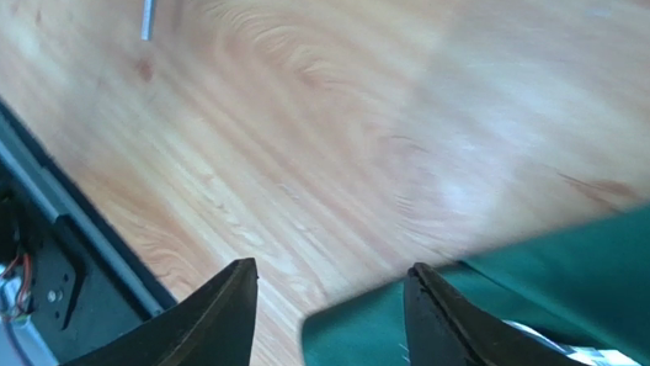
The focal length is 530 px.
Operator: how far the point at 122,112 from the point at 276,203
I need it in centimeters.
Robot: 14.1cm.
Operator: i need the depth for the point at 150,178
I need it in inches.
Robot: 13.3in.
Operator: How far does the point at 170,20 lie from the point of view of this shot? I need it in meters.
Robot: 0.307m.
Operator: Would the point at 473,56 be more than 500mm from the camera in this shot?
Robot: Nope.
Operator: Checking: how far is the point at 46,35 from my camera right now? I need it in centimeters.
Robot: 39.3cm.
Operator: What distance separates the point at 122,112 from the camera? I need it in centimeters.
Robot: 34.8cm.
